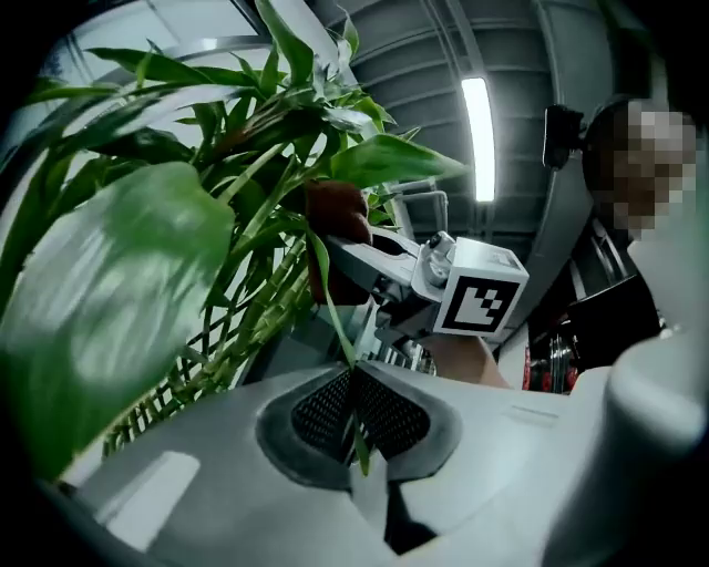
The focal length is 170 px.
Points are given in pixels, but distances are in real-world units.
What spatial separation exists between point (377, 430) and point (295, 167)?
0.285 m

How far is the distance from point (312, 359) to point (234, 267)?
0.973m

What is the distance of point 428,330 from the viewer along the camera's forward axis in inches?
5.75

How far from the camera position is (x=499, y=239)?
183.2cm

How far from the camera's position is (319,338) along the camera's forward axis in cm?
102.3

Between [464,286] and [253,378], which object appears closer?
[464,286]

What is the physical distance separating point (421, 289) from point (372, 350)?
175.3 cm

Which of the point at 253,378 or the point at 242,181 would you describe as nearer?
the point at 242,181

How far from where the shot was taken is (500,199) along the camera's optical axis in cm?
145.5

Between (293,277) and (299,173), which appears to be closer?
(299,173)

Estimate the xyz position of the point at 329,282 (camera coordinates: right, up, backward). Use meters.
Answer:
(-0.026, -0.003, -0.176)

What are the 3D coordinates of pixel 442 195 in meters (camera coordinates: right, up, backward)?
(0.889, 0.854, -1.466)

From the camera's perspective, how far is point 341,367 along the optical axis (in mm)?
98

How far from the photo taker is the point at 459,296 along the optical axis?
11.6 centimetres

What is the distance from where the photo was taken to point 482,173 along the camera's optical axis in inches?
46.41

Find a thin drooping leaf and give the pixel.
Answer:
(340, 329)

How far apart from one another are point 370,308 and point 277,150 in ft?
4.184

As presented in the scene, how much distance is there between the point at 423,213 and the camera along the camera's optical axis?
6.822ft
